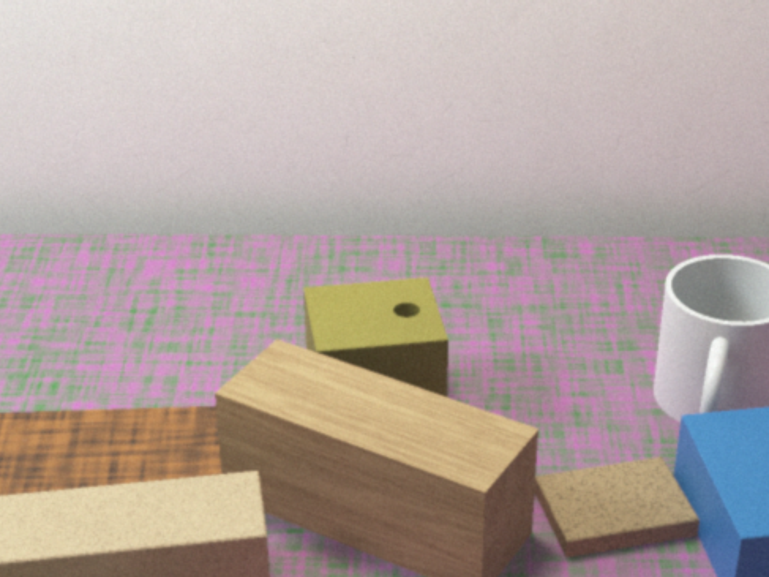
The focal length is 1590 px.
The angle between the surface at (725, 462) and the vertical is 90°.
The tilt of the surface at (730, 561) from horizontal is 89°.
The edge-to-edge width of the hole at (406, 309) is 1.6 cm.
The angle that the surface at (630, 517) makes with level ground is 0°.
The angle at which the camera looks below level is 33°.
